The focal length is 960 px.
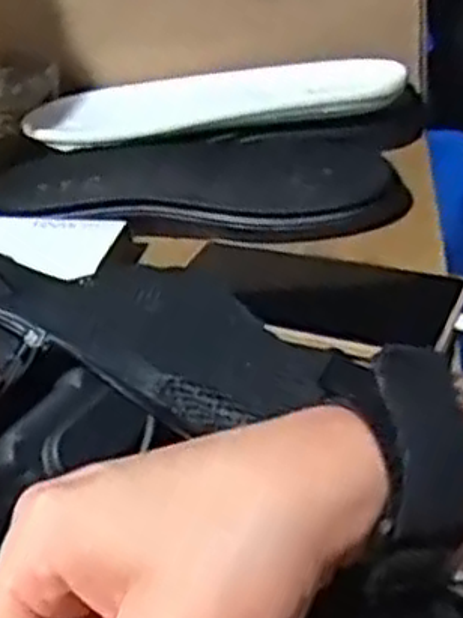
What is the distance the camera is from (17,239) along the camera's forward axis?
62.5 centimetres

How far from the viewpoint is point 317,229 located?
0.627 meters

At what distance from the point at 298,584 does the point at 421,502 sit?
40 millimetres

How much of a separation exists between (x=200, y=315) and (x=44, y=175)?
0.765 feet

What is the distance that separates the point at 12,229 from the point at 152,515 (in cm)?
40.6

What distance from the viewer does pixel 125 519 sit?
0.834ft

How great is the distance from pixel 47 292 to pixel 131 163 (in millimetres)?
172

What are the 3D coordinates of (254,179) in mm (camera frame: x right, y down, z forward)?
(16, -88, 654)

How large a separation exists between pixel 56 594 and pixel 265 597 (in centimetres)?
5.7

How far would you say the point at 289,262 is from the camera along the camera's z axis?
1.921 ft

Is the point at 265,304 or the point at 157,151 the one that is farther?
the point at 157,151

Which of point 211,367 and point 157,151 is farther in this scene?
point 157,151

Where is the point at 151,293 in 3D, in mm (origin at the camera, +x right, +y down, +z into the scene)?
(-44, -8, 519)

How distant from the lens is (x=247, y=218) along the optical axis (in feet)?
2.065

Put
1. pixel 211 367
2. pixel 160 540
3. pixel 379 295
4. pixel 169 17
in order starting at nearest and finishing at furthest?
pixel 160 540 < pixel 211 367 < pixel 379 295 < pixel 169 17

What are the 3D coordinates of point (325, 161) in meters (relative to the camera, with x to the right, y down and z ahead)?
(0.065, -0.103, 0.675)

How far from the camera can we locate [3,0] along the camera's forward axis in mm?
752

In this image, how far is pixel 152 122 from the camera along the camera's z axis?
2.337ft

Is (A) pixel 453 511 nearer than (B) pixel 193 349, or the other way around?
(A) pixel 453 511

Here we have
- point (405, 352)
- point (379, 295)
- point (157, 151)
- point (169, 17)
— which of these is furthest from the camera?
point (169, 17)

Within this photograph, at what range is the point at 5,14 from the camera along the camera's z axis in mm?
759

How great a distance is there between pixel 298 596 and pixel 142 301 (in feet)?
0.923

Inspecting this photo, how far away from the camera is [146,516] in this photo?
25.3cm
